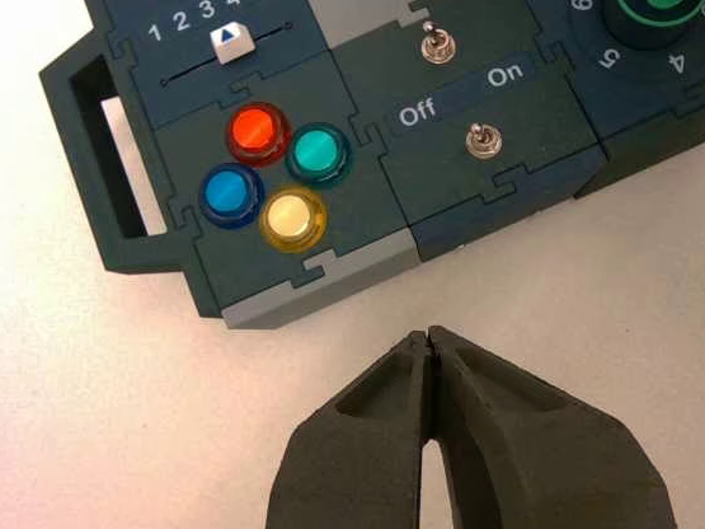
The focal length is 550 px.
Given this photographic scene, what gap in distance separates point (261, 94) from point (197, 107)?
33 millimetres

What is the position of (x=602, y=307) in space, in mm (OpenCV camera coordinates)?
(151, 26, 322)

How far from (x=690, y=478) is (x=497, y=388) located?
0.286 metres

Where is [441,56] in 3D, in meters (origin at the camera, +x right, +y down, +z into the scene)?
(0.044, -0.102, 0.266)

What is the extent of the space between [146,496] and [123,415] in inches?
2.05

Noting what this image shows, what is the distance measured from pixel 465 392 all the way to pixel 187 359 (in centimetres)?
28.9

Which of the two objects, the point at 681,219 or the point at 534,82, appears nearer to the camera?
the point at 534,82

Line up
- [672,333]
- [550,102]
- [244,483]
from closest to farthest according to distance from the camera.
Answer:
[550,102] < [672,333] < [244,483]

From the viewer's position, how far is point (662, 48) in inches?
9.81

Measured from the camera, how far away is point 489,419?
3.35 inches

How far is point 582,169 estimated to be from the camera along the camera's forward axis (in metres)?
0.251

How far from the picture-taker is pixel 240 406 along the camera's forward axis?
348 millimetres

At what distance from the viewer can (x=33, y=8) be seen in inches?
15.87

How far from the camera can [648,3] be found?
23.2cm

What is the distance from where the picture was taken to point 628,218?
0.325 m

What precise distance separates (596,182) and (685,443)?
0.532 ft

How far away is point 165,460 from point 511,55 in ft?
1.014

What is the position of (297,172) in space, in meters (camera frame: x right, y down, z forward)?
(-0.025, -0.044, 0.263)

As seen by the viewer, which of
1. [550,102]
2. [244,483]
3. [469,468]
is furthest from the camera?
[244,483]

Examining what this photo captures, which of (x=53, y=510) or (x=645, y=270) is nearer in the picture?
(x=645, y=270)

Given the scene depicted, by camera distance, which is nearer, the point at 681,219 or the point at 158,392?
the point at 681,219

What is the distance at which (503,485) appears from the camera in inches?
3.06

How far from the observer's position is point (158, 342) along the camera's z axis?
361mm
